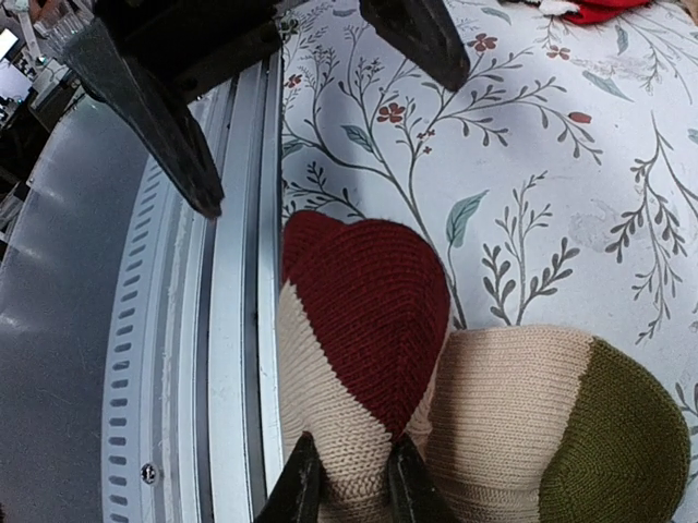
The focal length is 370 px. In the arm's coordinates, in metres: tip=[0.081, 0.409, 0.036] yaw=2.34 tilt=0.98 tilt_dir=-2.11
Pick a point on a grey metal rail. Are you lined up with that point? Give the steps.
Grey metal rail: pixel (235, 272)
Spot straight below the gripper: (355, 449)
Gap right in the picture ≈ -0.073 m
Gap up in the picture ≈ 0.082 m
Picture right, in the arm's axes = (cos(yaw), sin(yaw)) = (cos(2.34), sin(2.34)) = (-0.696, 0.718)
Picture up, in the arm's axes = (-sin(yaw), cos(yaw)) = (-0.718, -0.696)
Move = gap right · picture right + gap up · picture up = -0.073 · (-0.696, 0.718) + 0.082 · (-0.718, -0.696) = (-0.008, -0.109) m
New position = tip + move = (0.081, 0.409) + (-0.008, -0.109) = (0.073, 0.300) m
Length of the move = √((-0.008)² + (-0.109)²) = 0.109 m
Lined up (within 0.02 m)? 0.109 ≥ 0.02, so no
